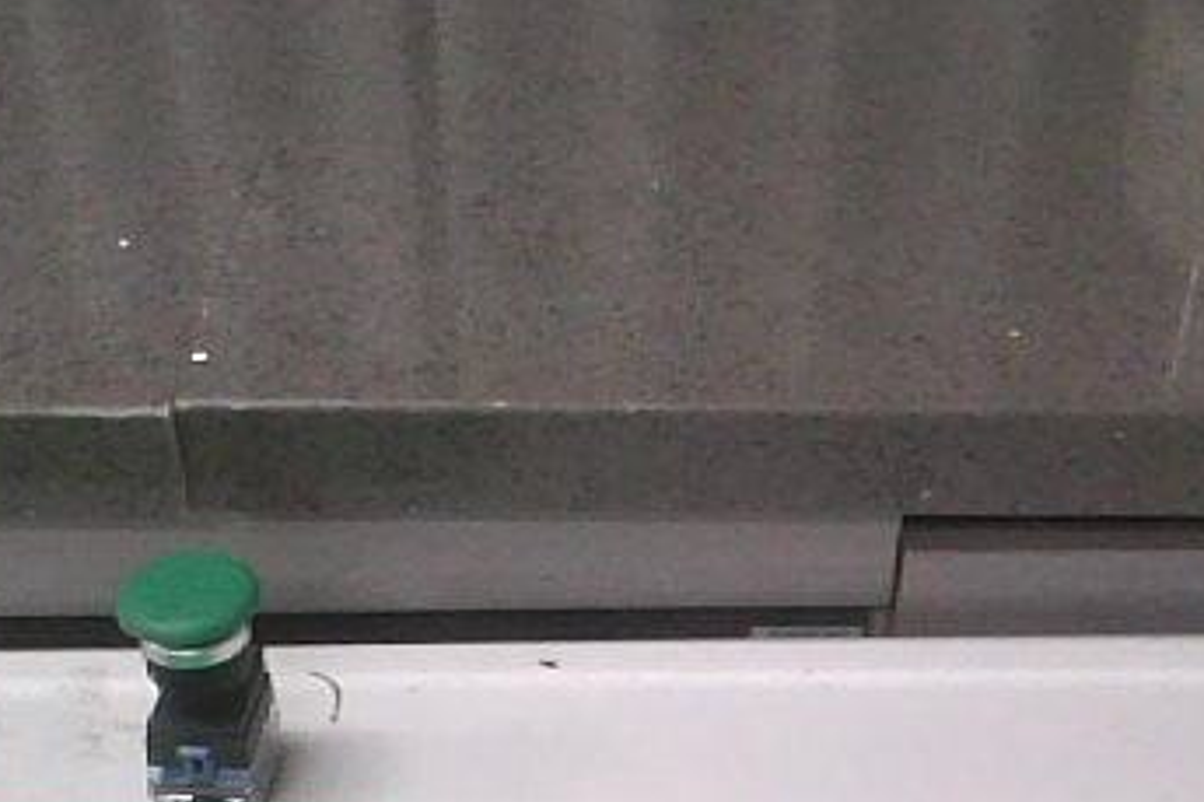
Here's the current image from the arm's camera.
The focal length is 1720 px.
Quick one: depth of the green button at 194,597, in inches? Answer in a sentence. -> Looking through the camera, the green button at 194,597 is about 18.6 inches away.
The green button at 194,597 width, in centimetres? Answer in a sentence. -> The green button at 194,597 is approximately 3.6 centimetres in width.
